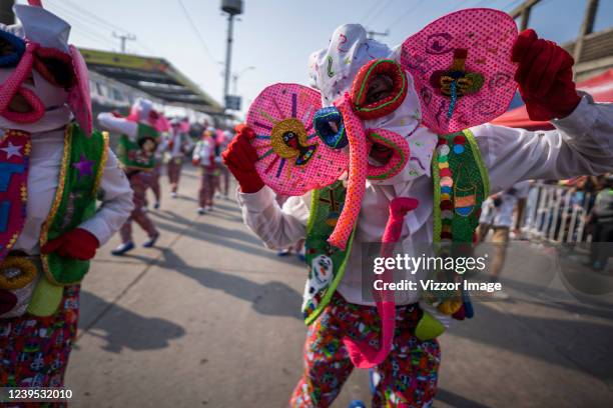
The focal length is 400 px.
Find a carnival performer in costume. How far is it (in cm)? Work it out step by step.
Position in the image: (136, 162)
Opposite edges: (132, 248), (136, 100)
Size in the image = √((136 - 132)² + (248 - 100)²) = 148 px
Physical size ≈ 165.0 cm
Depth = focal length · physical size / size in the image = 400 · 165.0 / 148 = 445.9 cm
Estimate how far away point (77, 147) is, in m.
1.797
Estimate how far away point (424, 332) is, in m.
1.586
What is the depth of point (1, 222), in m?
1.632
